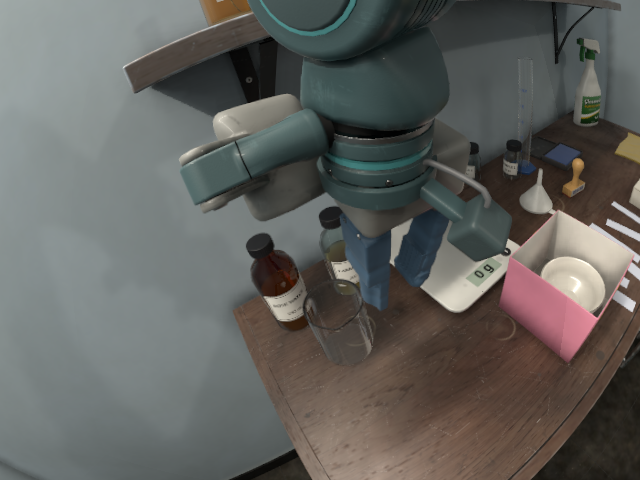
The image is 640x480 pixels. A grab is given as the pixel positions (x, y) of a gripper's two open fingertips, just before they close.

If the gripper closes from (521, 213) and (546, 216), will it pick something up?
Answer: No

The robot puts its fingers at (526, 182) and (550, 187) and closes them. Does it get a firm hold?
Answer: Yes

